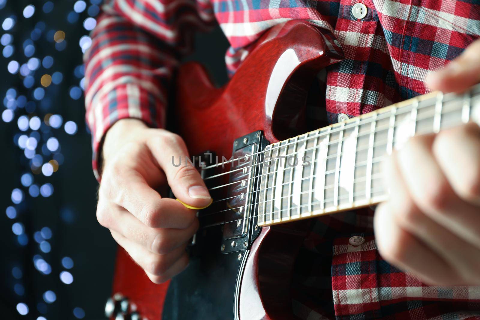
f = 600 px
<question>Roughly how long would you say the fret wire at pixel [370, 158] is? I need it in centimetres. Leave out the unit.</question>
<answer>5.0</answer>
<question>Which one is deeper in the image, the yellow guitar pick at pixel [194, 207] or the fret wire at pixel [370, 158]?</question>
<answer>yellow guitar pick</answer>
